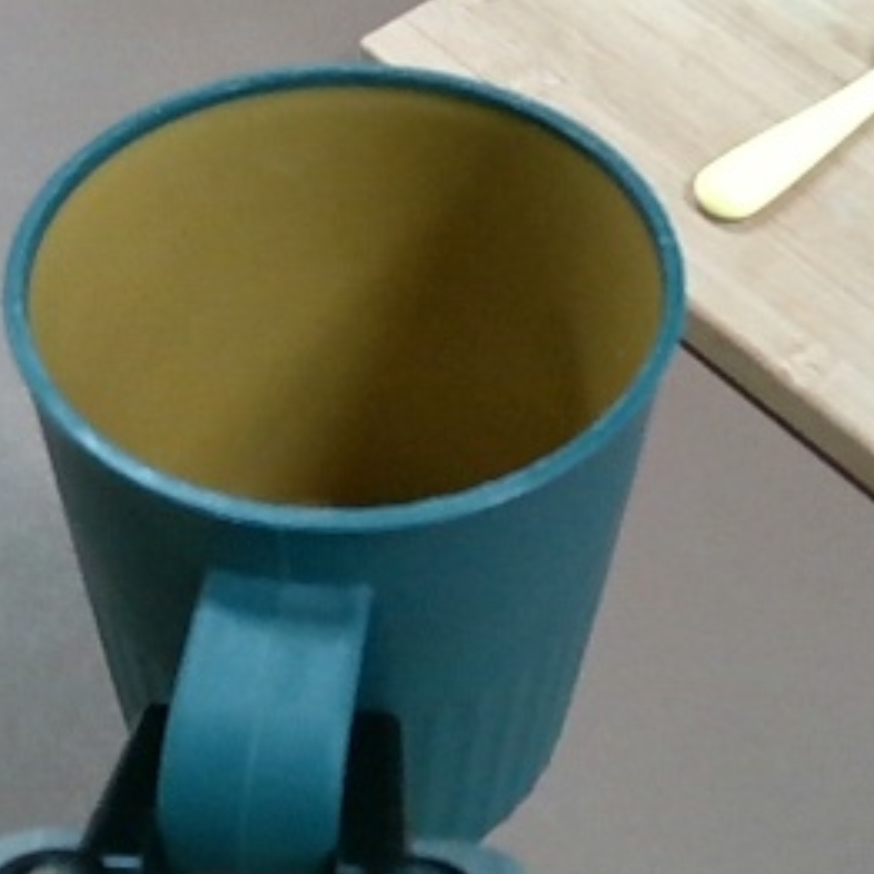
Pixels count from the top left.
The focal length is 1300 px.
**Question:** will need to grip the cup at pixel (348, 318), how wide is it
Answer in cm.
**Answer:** 6.6 cm

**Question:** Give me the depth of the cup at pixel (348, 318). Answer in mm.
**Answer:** 194 mm

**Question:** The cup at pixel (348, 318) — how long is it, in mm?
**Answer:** 105 mm

